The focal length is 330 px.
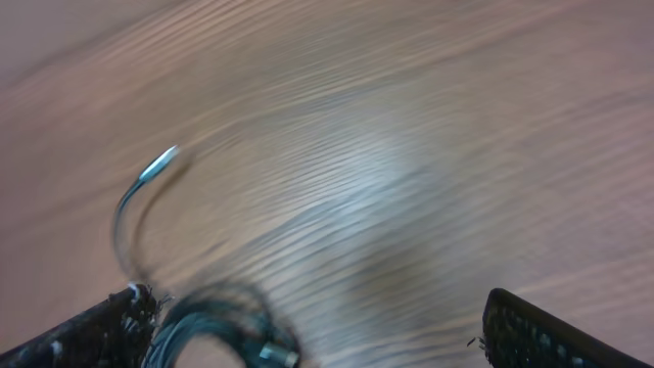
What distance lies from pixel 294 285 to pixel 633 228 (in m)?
0.27

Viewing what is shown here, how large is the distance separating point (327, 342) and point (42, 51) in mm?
418

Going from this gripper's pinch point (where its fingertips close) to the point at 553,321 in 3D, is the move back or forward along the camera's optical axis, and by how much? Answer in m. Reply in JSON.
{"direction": "back", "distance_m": 0.023}

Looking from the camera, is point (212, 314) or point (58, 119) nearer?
point (212, 314)

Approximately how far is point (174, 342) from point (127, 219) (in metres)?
0.12

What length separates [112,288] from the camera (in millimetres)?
311

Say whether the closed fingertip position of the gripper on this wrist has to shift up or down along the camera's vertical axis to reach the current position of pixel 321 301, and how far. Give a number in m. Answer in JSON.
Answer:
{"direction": "down", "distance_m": 0.066}

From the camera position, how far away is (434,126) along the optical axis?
0.955 feet

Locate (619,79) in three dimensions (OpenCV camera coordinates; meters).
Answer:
(0.247, -0.086, 0.275)

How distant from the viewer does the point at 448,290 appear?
0.881 ft

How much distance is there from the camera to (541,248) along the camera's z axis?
26.3cm

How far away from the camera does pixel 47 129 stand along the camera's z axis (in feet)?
1.15

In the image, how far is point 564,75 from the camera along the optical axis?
28.2 cm

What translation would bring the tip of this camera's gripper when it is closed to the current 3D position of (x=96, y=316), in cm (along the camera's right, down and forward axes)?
(-5.0, -0.5, -2.2)

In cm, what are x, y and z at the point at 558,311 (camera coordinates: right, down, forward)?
(18.2, 10.0, 25.5)

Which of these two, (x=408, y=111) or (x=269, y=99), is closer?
(x=408, y=111)

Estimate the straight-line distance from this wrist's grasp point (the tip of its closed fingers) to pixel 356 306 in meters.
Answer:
0.20

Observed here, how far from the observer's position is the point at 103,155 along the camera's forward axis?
0.34 m

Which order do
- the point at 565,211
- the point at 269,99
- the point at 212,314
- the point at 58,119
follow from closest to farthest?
the point at 565,211 < the point at 212,314 < the point at 269,99 < the point at 58,119

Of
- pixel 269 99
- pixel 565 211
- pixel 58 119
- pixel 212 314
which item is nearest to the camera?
pixel 565 211

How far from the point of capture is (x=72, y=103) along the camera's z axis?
1.152 feet

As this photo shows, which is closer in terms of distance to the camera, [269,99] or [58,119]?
[269,99]

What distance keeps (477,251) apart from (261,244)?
18.4 centimetres

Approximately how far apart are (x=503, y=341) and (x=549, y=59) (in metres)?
0.29

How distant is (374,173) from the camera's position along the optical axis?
29.2cm

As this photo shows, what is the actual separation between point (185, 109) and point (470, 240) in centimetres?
29.1

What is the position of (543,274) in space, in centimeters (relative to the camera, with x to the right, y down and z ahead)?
(17.4, 7.3, 26.0)
